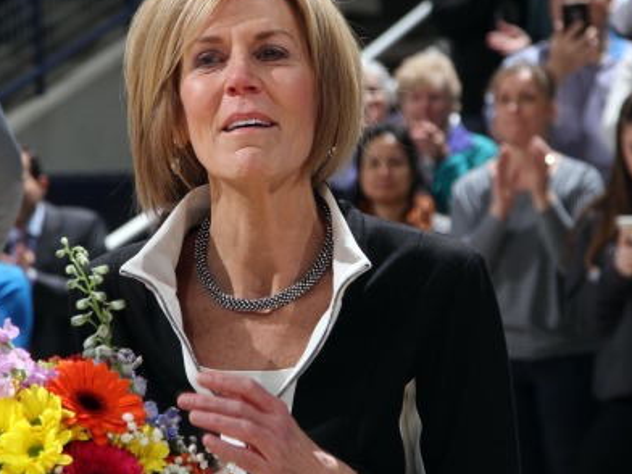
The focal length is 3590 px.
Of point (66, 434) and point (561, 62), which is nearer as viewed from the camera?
point (66, 434)

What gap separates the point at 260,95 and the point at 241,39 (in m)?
0.11

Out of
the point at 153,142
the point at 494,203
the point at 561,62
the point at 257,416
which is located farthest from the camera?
the point at 561,62

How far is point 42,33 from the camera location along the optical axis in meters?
20.6

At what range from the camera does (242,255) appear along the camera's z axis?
5.78 meters

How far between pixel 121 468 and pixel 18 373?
273 millimetres

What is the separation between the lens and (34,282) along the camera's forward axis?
13.2m

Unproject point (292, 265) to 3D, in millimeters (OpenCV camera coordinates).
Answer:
(-37, 45, 5754)

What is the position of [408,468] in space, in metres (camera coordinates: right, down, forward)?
(0.14, 0.36, 5.53)

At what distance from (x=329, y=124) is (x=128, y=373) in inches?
21.7

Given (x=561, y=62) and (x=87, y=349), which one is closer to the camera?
(x=87, y=349)

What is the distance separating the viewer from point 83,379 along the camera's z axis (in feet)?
16.9

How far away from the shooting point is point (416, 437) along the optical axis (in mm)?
5508

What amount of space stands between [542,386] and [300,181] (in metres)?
6.54

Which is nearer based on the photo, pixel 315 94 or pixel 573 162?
pixel 315 94

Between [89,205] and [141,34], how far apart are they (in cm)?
1158

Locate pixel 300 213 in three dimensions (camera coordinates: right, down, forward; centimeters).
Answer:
(-2, -4, 579)

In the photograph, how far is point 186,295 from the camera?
5.83m

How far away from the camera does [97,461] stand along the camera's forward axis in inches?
196

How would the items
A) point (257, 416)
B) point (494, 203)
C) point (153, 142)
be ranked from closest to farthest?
point (257, 416) < point (153, 142) < point (494, 203)

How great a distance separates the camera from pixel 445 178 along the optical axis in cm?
1458

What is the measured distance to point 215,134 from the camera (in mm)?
5553

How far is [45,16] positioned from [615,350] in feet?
34.8
